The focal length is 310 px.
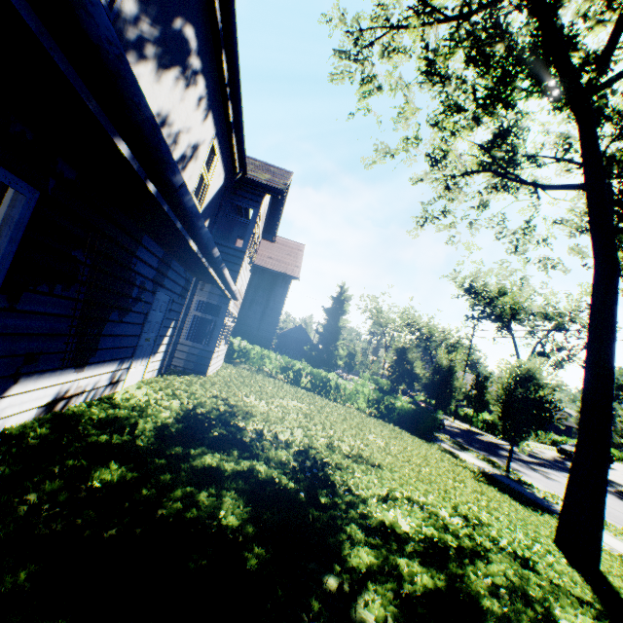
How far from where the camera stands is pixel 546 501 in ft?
42.3

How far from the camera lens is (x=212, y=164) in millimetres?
8203

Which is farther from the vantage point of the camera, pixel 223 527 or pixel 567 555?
pixel 567 555

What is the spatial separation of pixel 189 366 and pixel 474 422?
38412mm

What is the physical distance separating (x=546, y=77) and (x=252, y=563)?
13.4m

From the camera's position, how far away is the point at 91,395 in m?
5.25

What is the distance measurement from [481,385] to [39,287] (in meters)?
39.4

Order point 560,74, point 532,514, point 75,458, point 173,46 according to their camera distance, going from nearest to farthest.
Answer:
point 75,458 → point 173,46 → point 560,74 → point 532,514

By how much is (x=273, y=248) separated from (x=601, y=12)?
21.5 meters

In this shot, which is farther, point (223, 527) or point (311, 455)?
point (311, 455)

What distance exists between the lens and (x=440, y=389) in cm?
2395

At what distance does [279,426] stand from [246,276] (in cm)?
717

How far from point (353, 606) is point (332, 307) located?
4546 cm

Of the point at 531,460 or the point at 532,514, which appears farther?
the point at 531,460

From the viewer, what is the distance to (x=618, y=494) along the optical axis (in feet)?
65.2

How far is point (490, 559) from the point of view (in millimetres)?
4703

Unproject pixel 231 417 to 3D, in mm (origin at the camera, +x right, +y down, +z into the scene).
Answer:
(-1776, 2336, 6891)

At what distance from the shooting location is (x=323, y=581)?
115 inches

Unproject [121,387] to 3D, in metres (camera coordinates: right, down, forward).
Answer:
(-3.91, 1.57, 6.40)

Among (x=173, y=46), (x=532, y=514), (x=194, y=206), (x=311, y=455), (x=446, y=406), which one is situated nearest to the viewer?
(x=194, y=206)

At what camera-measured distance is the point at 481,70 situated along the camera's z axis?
1116cm

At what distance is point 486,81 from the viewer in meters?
11.5

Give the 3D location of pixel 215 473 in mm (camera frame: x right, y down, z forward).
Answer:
(-1272, 2150, 4133)
